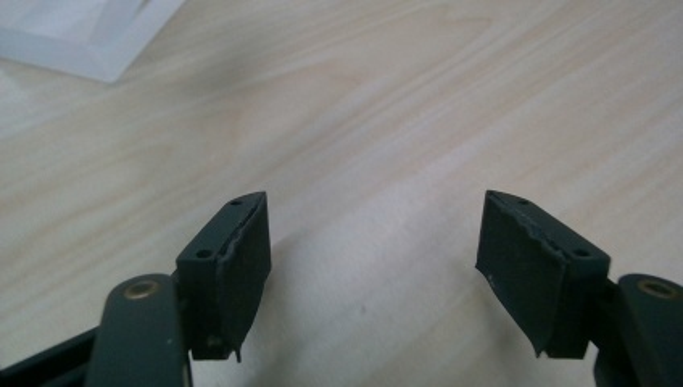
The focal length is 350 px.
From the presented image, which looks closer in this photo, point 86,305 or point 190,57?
point 86,305

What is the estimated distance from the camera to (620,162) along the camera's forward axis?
5.31 inches

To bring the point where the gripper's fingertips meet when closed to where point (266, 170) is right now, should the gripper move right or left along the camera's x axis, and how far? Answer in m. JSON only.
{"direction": "left", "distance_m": 0.038}

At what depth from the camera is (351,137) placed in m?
0.14

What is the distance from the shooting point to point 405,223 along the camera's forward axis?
12.1cm

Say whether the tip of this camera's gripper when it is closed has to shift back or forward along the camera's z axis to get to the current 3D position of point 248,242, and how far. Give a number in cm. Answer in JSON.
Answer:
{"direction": "back", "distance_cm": 3.4}

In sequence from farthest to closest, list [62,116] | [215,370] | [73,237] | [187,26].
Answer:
[187,26] → [62,116] → [73,237] → [215,370]

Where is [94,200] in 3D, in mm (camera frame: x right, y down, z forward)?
(-88, 2, 123)

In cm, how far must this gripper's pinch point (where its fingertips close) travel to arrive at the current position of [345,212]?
1.2

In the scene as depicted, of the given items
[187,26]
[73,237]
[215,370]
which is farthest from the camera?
[187,26]

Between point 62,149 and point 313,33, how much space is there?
118 millimetres

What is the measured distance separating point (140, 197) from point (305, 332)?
7.6 centimetres

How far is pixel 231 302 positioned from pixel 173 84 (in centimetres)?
11.9

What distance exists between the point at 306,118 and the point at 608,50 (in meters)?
0.15

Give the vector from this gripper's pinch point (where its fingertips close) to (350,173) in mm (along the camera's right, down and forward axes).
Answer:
(-6, -15, 17)

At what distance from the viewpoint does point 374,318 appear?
105 millimetres

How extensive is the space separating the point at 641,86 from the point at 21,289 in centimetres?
25.1

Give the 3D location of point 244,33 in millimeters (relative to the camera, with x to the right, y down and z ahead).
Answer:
(-47, -78, 169)

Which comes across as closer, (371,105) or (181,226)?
(181,226)

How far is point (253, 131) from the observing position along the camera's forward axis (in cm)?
13.9

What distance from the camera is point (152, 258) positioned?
4.45 inches

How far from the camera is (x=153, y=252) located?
0.11m

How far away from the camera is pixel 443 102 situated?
0.487ft

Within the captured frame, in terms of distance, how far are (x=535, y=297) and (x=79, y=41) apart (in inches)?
8.26

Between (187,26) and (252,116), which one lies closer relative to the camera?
(252,116)

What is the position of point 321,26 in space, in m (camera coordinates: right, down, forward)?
(-0.010, -0.082, 0.172)

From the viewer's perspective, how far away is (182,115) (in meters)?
0.14
